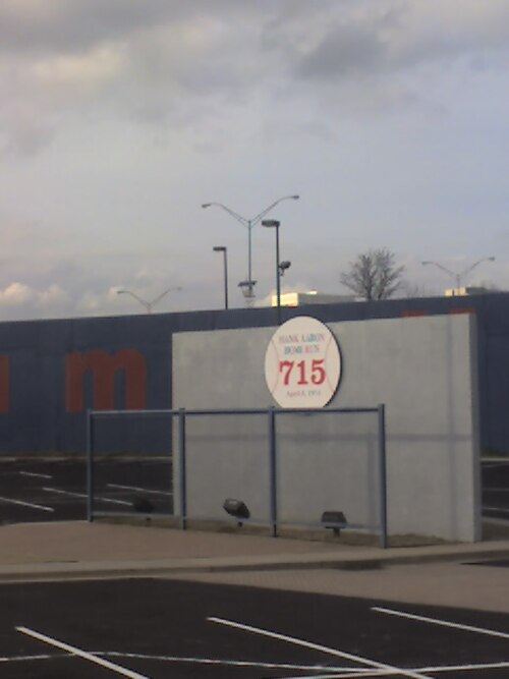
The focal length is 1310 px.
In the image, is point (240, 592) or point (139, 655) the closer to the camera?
point (139, 655)

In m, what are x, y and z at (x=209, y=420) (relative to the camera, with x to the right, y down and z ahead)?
(-0.79, 1.42, 22.78)

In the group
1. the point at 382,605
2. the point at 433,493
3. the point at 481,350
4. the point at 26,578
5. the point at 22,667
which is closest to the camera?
the point at 22,667

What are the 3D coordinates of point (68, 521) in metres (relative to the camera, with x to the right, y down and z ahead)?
(-3.31, 3.25, 23.28)

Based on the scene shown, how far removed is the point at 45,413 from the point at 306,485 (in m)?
30.6

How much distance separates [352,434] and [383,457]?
1.89 meters

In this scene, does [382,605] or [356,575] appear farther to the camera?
[356,575]

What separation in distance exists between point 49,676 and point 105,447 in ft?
127

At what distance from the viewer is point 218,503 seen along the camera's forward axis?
2242 cm

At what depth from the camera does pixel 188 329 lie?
159ft

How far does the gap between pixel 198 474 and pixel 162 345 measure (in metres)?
25.9

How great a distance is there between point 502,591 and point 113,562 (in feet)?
17.4

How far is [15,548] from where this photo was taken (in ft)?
61.9

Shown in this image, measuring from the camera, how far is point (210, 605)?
13.7 metres

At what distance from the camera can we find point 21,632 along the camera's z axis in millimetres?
11953

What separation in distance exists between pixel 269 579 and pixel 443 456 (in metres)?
4.37

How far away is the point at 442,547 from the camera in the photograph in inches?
729

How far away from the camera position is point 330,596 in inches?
567

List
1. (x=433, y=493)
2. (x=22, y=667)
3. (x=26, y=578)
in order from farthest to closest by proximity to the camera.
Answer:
(x=433, y=493)
(x=26, y=578)
(x=22, y=667)

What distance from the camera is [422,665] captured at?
1009 centimetres

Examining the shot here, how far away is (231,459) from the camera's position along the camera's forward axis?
22281mm

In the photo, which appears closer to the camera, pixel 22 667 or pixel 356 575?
pixel 22 667

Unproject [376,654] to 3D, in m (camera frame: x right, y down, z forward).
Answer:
(0.99, 2.56, 10.62)
